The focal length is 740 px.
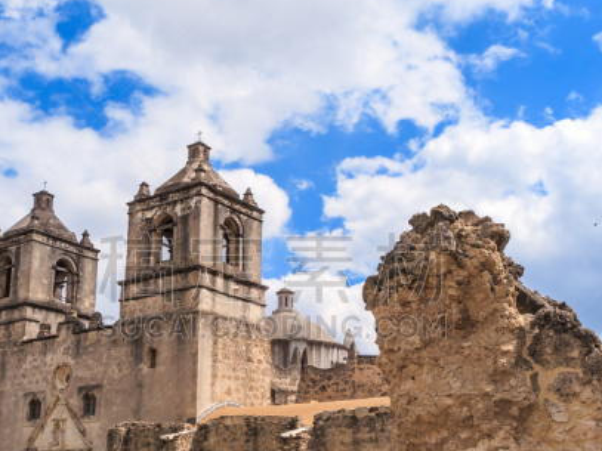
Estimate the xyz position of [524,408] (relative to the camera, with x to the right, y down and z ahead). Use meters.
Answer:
(1.85, 1.53, 6.10)

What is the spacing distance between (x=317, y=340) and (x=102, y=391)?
17.5m

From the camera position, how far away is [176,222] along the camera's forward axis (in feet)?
95.4

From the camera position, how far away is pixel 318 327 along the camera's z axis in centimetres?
4507

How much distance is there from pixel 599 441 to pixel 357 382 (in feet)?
73.0

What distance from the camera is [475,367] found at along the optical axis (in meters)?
6.36

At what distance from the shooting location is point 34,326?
32283mm

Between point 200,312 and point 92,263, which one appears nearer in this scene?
point 200,312

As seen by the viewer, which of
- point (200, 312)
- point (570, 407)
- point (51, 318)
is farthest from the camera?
point (51, 318)

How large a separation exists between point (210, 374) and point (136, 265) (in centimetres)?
605

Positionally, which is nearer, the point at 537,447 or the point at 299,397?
the point at 537,447

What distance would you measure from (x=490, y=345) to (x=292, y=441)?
12.5 meters

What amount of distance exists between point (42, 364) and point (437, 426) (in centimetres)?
2690

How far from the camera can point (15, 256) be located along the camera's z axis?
110 ft

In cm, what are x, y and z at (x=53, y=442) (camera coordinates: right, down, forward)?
(-968, 852, 2795)

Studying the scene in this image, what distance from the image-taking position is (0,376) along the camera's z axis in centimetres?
3127

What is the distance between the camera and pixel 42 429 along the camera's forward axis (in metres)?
28.5

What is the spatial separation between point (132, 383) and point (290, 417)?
9.78 metres

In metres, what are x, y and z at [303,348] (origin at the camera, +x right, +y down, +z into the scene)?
(0.16, 7.12, 42.17)

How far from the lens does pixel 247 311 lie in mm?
29015

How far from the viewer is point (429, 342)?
6.64 metres

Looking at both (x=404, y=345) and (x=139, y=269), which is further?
(x=139, y=269)

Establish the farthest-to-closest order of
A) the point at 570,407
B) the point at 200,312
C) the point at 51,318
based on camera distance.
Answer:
the point at 51,318
the point at 200,312
the point at 570,407
